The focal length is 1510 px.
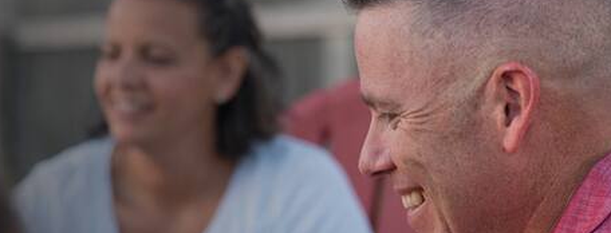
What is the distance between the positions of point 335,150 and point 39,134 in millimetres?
4935

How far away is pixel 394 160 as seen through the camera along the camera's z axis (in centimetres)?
163

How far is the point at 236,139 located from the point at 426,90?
1.51 meters

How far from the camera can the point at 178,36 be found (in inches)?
119

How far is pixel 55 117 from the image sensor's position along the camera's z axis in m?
8.02

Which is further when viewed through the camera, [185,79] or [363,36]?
[185,79]

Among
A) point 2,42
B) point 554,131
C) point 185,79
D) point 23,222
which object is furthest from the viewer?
point 2,42

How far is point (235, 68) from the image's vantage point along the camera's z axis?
3.13 metres

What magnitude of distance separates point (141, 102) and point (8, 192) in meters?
1.80

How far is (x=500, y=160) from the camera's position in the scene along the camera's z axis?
152 centimetres

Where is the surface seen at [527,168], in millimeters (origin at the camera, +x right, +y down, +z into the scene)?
(219, 51, 1518)

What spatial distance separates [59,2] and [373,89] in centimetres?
746

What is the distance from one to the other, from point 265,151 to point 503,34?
61.2 inches

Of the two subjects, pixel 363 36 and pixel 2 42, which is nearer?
pixel 363 36

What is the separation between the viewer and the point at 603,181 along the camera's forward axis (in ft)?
4.94

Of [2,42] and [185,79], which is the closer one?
[185,79]

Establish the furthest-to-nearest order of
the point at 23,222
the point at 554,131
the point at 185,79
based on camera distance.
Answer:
the point at 185,79, the point at 554,131, the point at 23,222

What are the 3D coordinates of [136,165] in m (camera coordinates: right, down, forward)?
(-0.35, 0.10, 3.08)

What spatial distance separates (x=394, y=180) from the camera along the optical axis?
165 cm

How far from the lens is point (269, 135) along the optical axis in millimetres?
3073

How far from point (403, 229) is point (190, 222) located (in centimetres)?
47

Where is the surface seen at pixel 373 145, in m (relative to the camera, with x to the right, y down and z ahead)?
(0.07, 0.03, 1.67)

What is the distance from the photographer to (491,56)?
1.51 m
